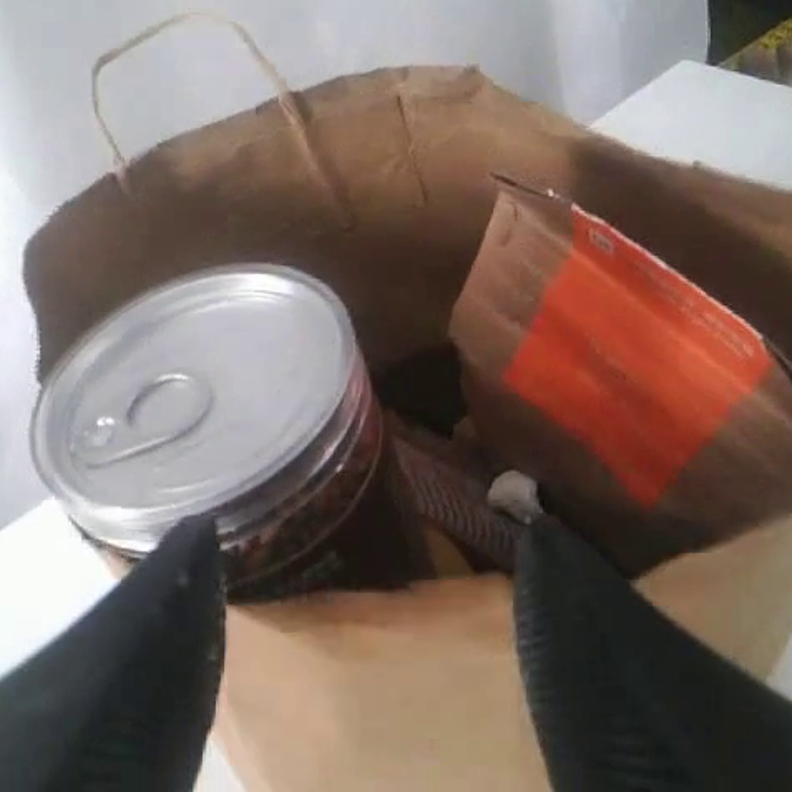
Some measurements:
The distance from the fingertips to the orange-labelled brown pouch at (625, 377) is 16 cm.
